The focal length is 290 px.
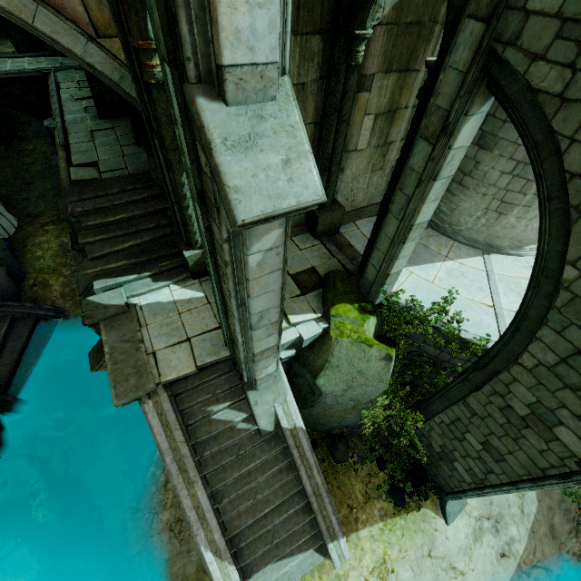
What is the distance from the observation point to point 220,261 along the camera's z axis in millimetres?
4094

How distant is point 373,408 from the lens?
26.5 ft

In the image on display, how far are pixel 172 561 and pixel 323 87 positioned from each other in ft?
42.8

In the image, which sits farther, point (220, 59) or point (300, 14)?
point (300, 14)

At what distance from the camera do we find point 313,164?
2645 mm

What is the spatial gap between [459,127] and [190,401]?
7.41m

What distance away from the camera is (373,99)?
7.60 m

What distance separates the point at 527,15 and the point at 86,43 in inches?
257

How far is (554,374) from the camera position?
4445mm

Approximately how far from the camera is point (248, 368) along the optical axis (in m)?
5.98

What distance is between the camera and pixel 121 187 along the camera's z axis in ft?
28.7

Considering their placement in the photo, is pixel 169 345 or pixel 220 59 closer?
pixel 220 59

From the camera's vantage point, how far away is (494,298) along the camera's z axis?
8539 millimetres

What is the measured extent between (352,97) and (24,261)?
51.8ft

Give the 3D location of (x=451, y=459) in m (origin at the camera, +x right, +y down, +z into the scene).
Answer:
(4.06, 4.26, 7.31)

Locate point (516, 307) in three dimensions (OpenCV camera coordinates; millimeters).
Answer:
(6573, 487, 8430)

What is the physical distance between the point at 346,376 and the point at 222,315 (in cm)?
419

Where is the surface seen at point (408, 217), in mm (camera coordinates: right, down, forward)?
(2382, -1481, 5887)

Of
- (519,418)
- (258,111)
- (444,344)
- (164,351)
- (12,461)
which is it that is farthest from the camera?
(12,461)

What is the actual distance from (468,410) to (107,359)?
26.3 feet

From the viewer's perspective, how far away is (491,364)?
17.8 feet

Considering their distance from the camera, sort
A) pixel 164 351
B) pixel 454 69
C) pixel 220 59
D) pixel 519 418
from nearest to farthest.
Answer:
1. pixel 220 59
2. pixel 454 69
3. pixel 519 418
4. pixel 164 351
